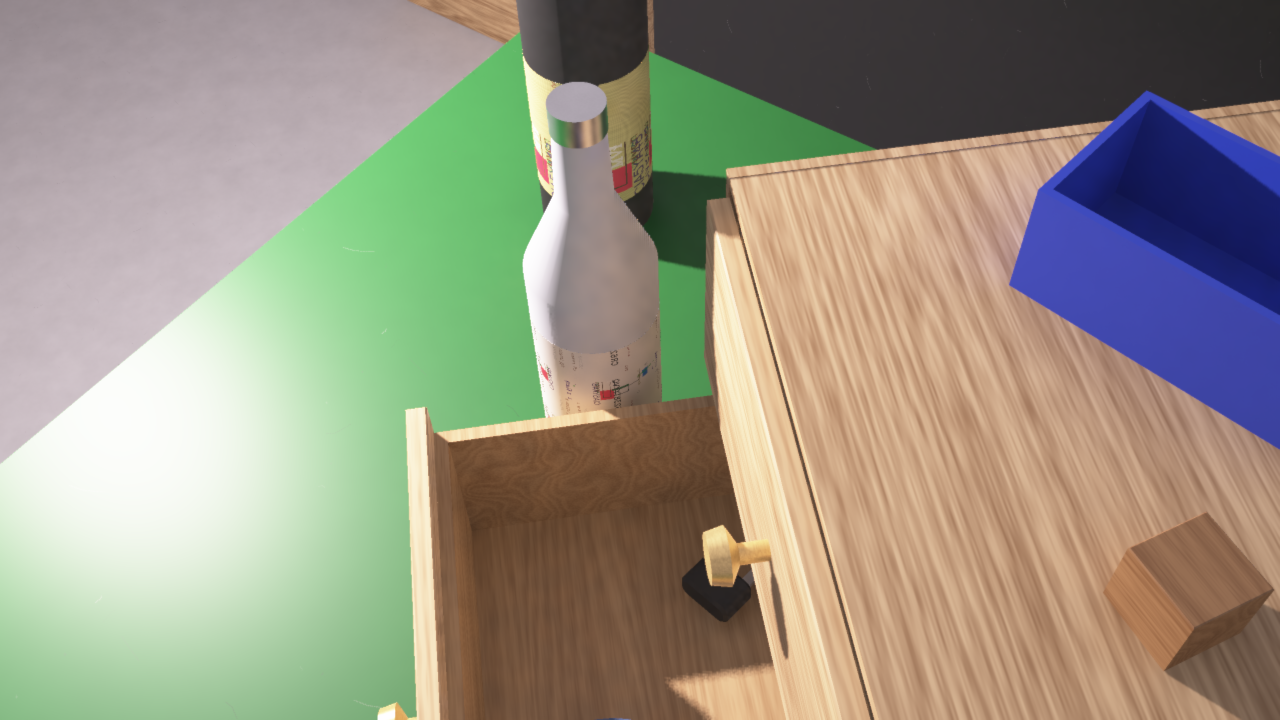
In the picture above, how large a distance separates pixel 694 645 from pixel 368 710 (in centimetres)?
19.7

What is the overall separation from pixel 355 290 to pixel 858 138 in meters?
0.580

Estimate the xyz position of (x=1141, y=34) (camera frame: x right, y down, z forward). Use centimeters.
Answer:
(40.6, -26.4, 100.9)

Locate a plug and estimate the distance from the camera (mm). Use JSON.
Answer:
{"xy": [717, 596], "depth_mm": 744}

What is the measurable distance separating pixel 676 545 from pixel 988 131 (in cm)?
59.1

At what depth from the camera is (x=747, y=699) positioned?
723mm

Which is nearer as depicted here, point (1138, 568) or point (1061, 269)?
point (1138, 568)

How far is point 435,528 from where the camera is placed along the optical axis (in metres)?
0.668

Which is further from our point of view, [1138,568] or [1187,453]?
[1187,453]

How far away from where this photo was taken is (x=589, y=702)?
0.725 metres

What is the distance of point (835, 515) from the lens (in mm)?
487

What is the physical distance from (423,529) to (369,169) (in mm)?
453

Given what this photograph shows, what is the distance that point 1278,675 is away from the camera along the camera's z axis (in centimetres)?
44.1

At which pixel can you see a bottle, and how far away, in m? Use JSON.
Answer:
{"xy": [591, 273], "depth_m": 0.665}

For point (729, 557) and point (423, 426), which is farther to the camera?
point (423, 426)

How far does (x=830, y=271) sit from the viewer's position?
0.565 m

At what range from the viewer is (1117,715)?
434mm

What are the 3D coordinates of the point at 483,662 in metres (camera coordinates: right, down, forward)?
(-0.093, 0.180, 0.742)

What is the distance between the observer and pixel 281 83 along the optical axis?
2.485 m
